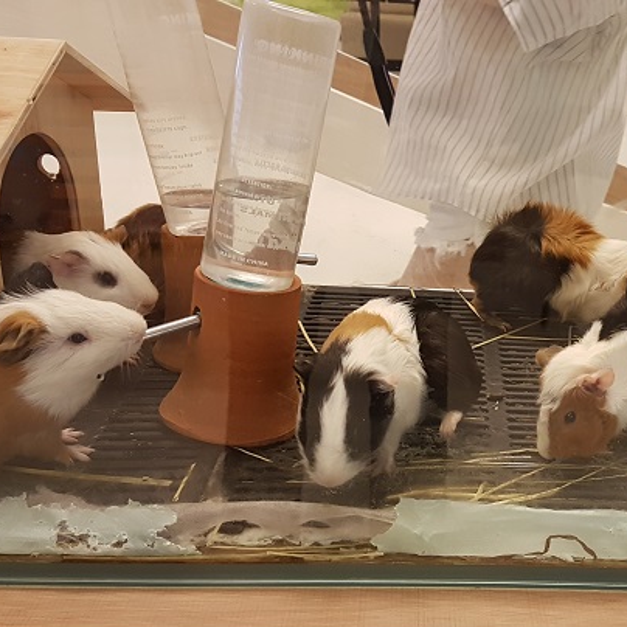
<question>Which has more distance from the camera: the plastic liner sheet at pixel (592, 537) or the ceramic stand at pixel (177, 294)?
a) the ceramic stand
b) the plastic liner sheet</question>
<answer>a) the ceramic stand</answer>
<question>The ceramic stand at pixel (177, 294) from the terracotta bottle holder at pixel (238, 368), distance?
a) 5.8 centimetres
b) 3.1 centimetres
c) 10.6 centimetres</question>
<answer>c) 10.6 centimetres</answer>
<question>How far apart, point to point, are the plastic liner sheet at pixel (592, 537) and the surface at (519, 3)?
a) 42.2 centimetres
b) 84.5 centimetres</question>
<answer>a) 42.2 centimetres</answer>
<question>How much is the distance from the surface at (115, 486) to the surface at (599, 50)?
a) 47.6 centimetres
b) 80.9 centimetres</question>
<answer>a) 47.6 centimetres</answer>
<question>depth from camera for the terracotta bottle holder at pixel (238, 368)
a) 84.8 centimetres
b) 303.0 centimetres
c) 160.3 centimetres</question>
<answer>a) 84.8 centimetres</answer>
